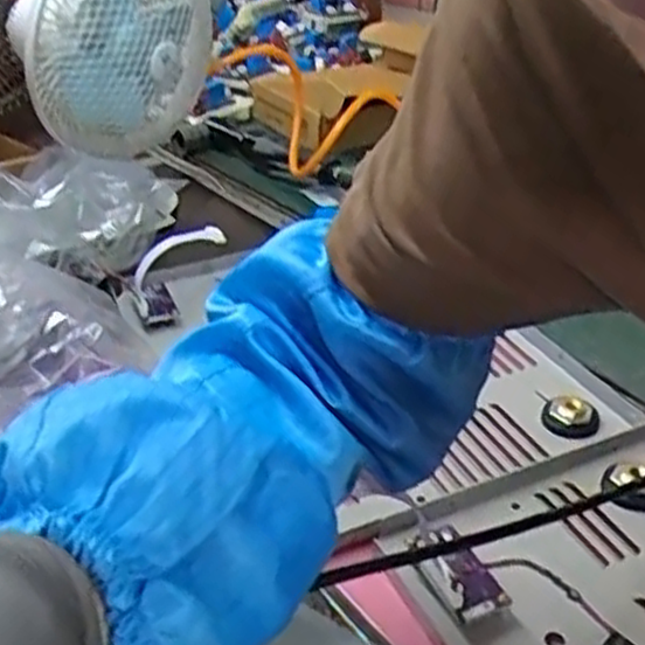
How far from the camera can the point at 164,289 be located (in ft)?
2.632

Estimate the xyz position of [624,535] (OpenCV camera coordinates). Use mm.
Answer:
(179, 127, 533)

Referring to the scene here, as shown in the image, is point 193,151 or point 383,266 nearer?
point 383,266

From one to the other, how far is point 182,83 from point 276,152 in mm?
177

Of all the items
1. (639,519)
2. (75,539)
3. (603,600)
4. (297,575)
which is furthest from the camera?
(639,519)

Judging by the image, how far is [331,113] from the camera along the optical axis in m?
1.151

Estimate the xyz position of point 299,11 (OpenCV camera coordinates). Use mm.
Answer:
(-48, -643, 1832)

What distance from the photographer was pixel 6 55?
1.112 metres

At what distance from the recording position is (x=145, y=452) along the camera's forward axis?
0.275 meters

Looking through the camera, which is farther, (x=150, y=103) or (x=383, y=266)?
(x=150, y=103)

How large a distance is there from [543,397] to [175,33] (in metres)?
0.485

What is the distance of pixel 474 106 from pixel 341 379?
0.118 m

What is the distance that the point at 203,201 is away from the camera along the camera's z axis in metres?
1.024

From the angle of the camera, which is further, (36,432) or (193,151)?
(193,151)

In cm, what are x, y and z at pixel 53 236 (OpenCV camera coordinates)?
(-22.7, -7.2, 73.5)

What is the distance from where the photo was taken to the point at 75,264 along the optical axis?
81.6 centimetres

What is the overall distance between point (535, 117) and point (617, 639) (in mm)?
286

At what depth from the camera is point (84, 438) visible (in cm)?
27.0

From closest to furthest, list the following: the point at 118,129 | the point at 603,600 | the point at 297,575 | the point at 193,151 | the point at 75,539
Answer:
1. the point at 75,539
2. the point at 297,575
3. the point at 603,600
4. the point at 118,129
5. the point at 193,151

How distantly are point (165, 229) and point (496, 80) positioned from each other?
0.707 metres

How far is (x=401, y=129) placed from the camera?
32.8cm

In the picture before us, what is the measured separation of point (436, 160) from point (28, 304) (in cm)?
37.8

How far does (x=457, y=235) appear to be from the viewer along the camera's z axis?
31.2 cm
